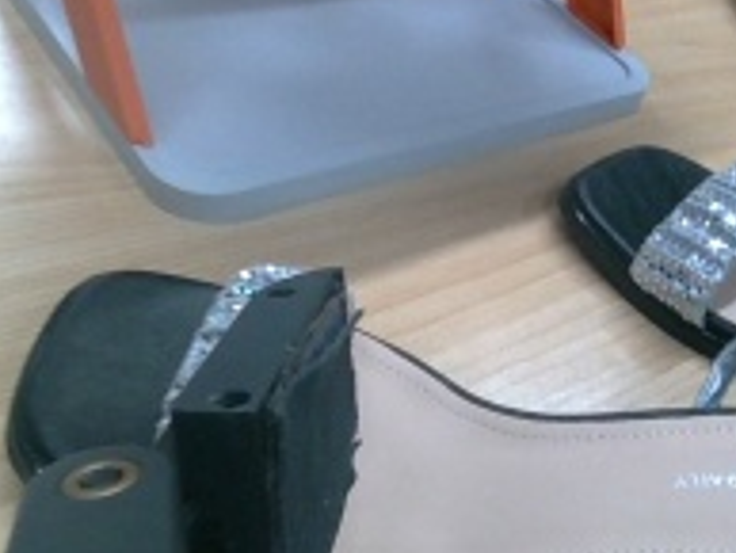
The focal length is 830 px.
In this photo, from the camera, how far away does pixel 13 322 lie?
0.244 metres

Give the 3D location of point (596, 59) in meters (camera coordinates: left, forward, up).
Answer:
(-0.109, 0.390, 0.103)

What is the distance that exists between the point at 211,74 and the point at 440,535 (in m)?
0.202

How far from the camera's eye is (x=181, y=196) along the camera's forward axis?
0.279 metres

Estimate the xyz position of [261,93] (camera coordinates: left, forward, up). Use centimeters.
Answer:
(3.8, 32.3, 6.7)

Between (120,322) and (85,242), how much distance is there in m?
0.049

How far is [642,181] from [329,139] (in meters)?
0.119

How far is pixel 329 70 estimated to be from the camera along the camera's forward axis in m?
0.343

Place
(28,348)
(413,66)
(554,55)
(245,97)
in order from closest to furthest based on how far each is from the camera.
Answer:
(28,348)
(245,97)
(413,66)
(554,55)

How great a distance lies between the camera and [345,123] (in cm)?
32.0

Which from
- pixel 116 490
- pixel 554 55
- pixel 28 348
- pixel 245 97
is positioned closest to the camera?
pixel 116 490

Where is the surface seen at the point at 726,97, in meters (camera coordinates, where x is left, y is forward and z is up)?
(-0.185, 0.411, 0.093)

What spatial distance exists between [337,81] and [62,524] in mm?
286

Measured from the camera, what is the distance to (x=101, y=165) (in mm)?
294

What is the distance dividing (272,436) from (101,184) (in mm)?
227

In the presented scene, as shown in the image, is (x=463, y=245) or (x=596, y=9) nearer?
(x=463, y=245)

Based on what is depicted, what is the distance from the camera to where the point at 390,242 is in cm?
29.2

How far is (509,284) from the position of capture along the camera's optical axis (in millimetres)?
287

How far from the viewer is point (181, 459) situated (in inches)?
3.13

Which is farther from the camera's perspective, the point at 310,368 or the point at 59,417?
the point at 59,417

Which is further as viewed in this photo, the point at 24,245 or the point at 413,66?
the point at 413,66

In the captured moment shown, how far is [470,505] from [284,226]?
12.3 cm

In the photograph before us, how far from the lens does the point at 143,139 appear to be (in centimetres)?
28.7
